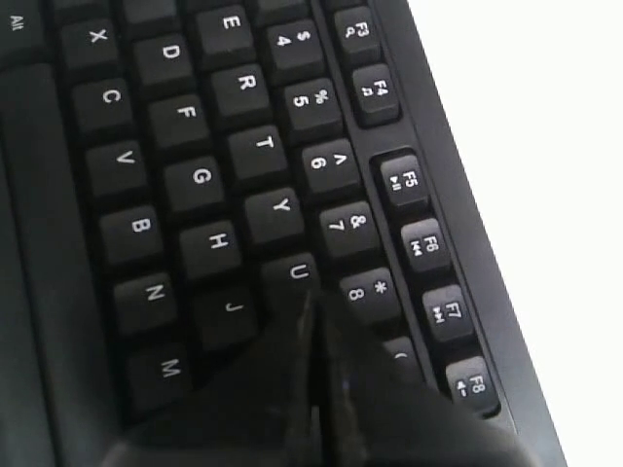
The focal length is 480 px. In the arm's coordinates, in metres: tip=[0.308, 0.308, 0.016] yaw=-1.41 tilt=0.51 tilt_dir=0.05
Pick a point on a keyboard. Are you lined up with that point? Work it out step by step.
Keyboard: at (215, 158)
Spot straight below the gripper: (313, 344)
Gap right in the picture ≈ -0.028 m
Gap up in the picture ≈ 0.052 m
Picture right, in the arm's axes = (cos(yaw), sin(yaw)) = (cos(-1.41), sin(-1.41)) = (0.160, -0.987)
Picture up, in the arm's axes = (-sin(yaw), cos(yaw)) = (0.987, 0.160)
Move = gap right × picture right + gap up × picture up = -0.028 × (0.160, -0.987) + 0.052 × (0.987, 0.160) = (0.047, 0.036) m
Target = tip + move = (0.308, 0.308) + (0.047, 0.036) = (0.355, 0.344) m
Distance to move = √(0.047² + 0.036²) = 0.059 m
Lined up (within 0.02 m)? 0.059 ≥ 0.02, so no
